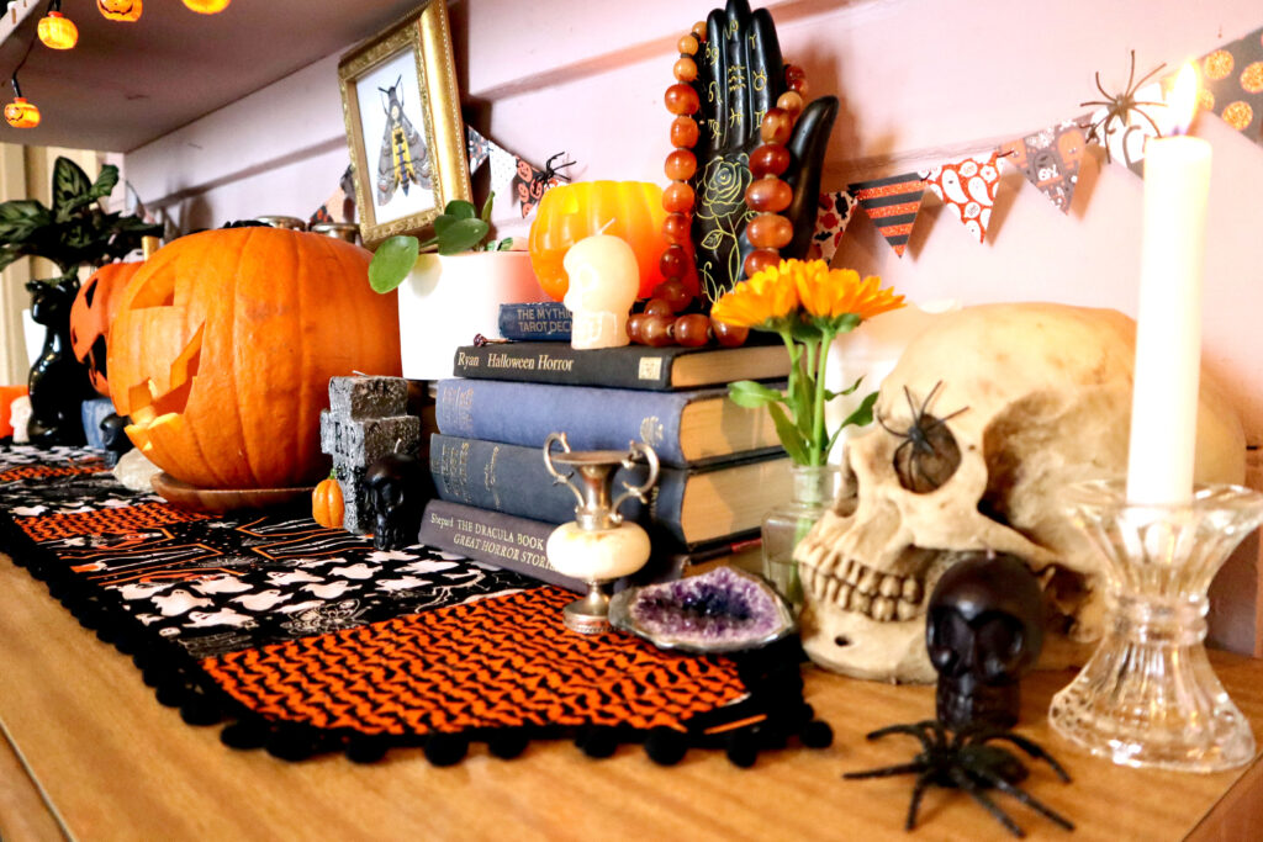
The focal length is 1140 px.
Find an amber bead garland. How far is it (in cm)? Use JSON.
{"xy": [683, 200], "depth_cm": 66.2}
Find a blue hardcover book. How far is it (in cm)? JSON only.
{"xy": [670, 496], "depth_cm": 57.0}
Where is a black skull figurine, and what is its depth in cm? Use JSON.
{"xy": [983, 637], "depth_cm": 41.7}
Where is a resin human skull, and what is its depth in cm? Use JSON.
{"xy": [984, 478], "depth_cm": 45.3}
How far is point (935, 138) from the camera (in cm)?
61.9
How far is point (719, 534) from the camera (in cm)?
58.5
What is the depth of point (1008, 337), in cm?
47.8
